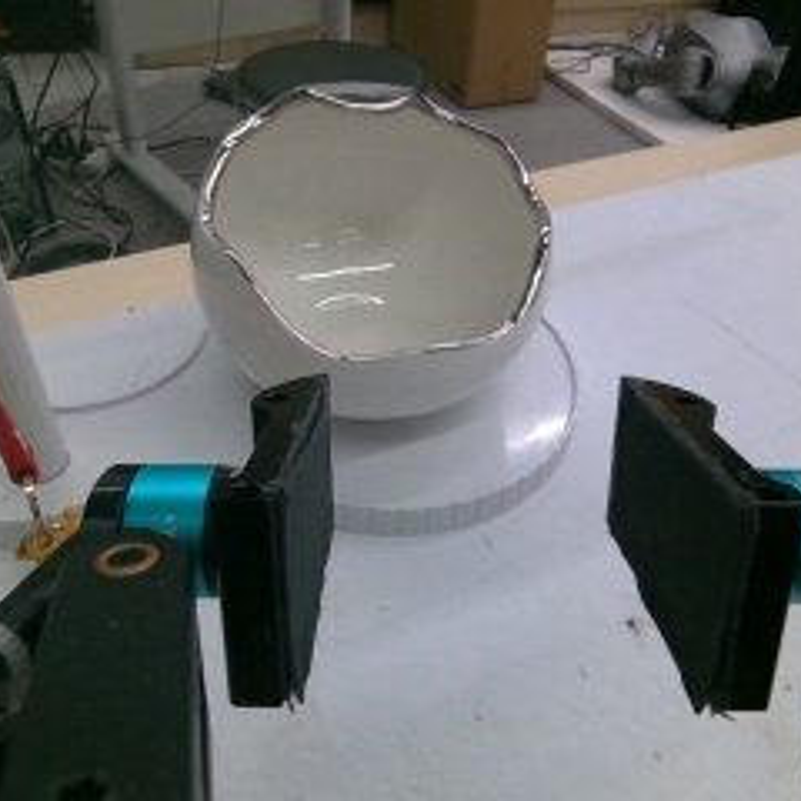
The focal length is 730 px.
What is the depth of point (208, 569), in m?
0.08
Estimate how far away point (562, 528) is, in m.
0.28
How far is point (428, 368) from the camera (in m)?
0.24
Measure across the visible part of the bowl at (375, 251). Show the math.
Real size ≈ 12.5 cm
Edges: (370, 85), (370, 418)
Apparent size = 418 - 85 = 333 px
